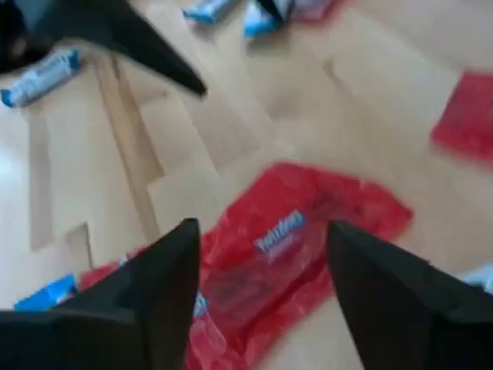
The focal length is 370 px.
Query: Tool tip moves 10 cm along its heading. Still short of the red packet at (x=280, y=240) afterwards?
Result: No.
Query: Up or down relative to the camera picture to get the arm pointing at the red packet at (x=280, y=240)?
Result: Down.
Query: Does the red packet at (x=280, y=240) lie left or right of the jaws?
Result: Right.
